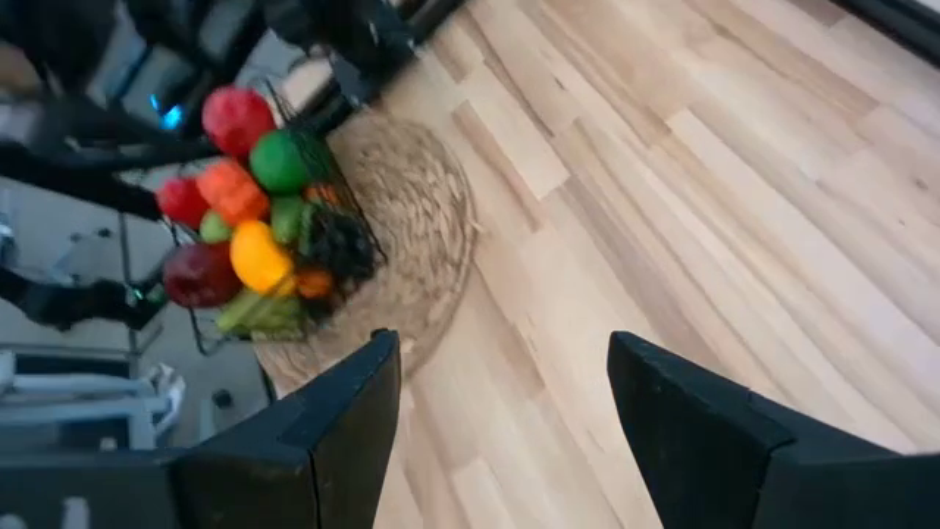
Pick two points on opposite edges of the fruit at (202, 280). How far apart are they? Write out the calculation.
Real size ≈ 6.7 cm
Edges: (202, 244), (202, 306)
Size in pixels = 306 − 244 = 62 px
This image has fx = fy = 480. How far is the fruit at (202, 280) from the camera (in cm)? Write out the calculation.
Depth = focal length × real size / size in pixels = 480 × 6.7 / 62 = 51.9 cm
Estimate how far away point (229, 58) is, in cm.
81.7
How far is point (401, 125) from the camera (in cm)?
61.3
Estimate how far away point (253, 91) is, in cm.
56.8
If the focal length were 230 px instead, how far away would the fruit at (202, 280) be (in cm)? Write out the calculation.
Depth = focal length × real size / size in pixels = 230 × 6.7 / 62 = 24.9 cm
